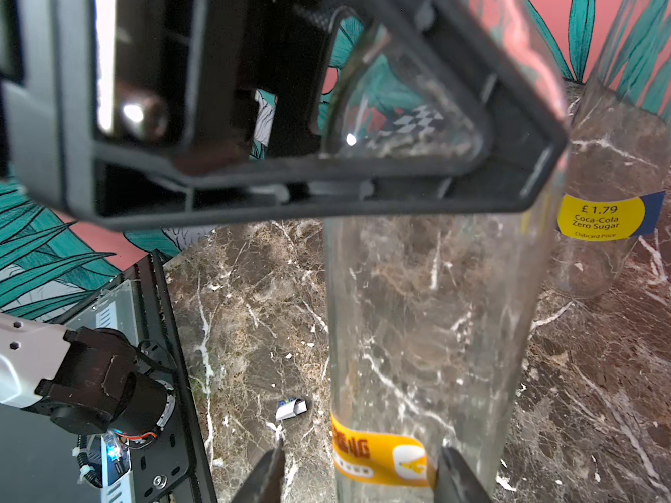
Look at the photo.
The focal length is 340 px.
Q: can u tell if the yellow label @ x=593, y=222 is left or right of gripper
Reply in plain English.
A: From the hand's current position, the yellow label @ x=593, y=222 is to the right.
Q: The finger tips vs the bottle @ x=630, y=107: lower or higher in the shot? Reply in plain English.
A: In the shot, the finger tips appear lower than the bottle @ x=630, y=107.
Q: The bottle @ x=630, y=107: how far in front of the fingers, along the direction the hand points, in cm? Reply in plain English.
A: Moving straight along its axis, the tool tip reaches the level of the bottle @ x=630, y=107 after 16.9 centimetres.
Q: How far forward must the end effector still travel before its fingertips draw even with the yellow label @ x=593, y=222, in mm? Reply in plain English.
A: Along where the gripper points, the separation between its tips and the yellow label @ x=593, y=222 is 191 millimetres.
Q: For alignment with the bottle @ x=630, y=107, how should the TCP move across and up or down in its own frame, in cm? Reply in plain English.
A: Aligning the claw with the bottle @ x=630, y=107 in the gripper's frame takes 16.8 centimetres to the right and 8.0 centimetres up.
